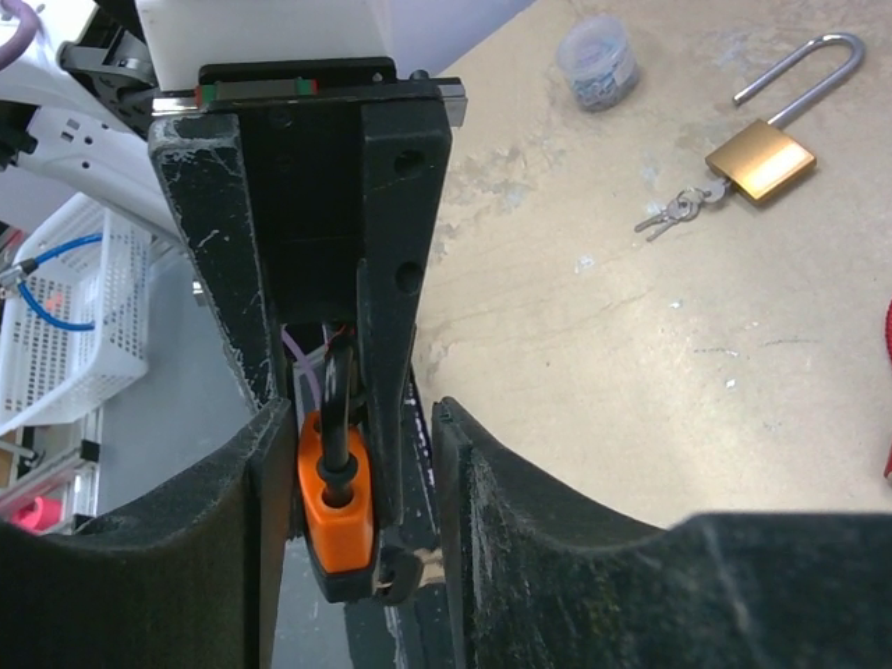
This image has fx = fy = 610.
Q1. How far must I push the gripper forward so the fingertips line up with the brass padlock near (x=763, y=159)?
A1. Roughly 11.5 inches.

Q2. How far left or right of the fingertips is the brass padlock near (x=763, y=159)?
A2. 11.2 inches to the right.

